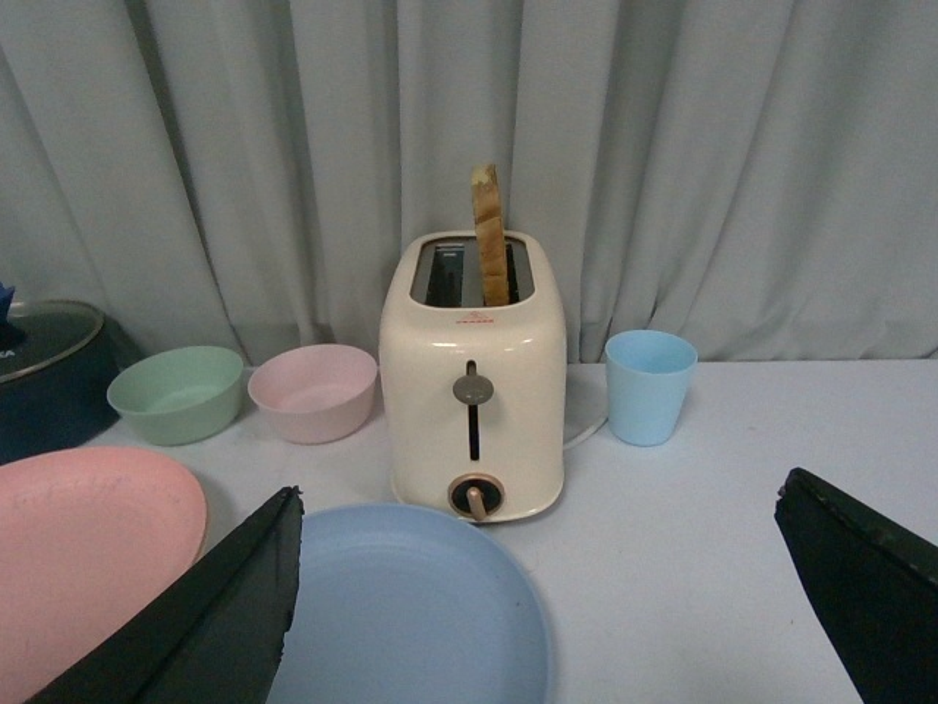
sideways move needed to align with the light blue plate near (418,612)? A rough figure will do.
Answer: About 4 cm left.
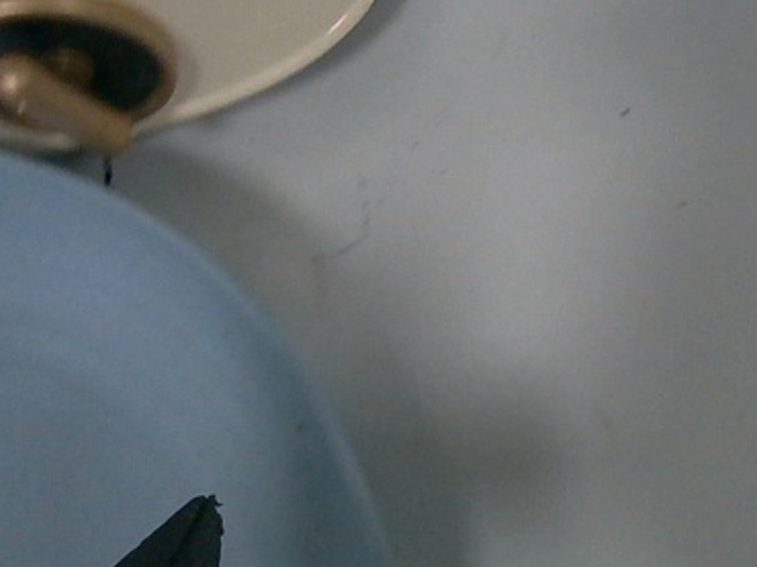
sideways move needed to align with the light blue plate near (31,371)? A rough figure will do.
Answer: About 10 cm left.
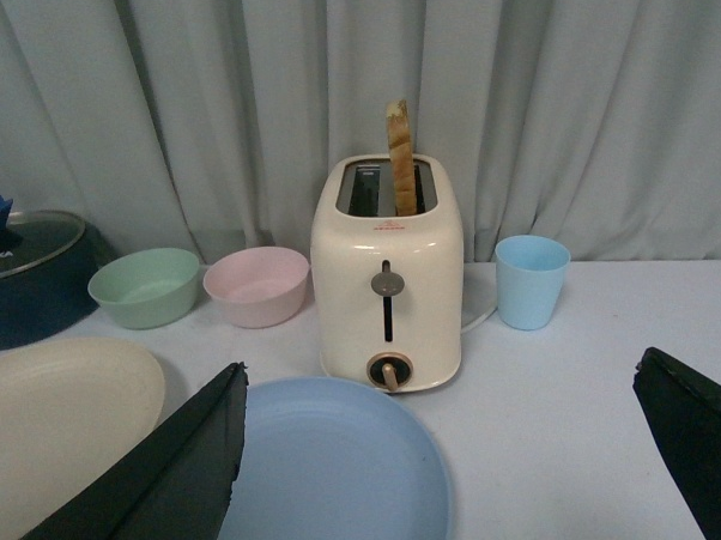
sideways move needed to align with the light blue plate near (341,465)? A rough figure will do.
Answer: About 4 cm left.
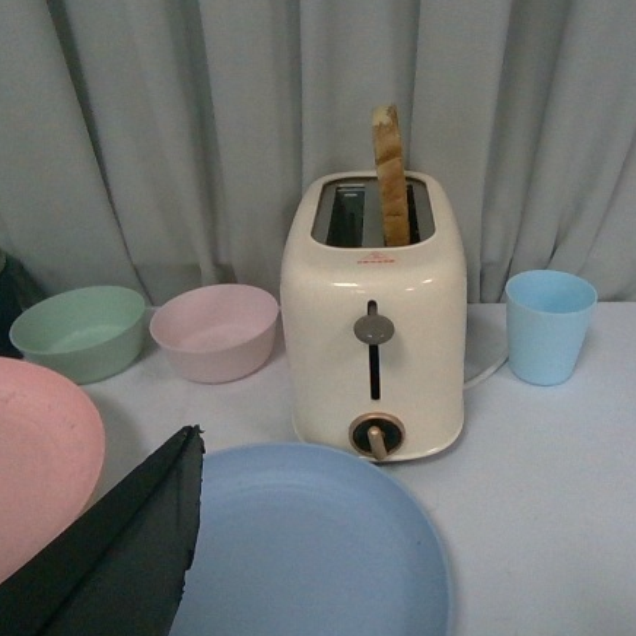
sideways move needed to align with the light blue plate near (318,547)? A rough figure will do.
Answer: About 4 cm left.
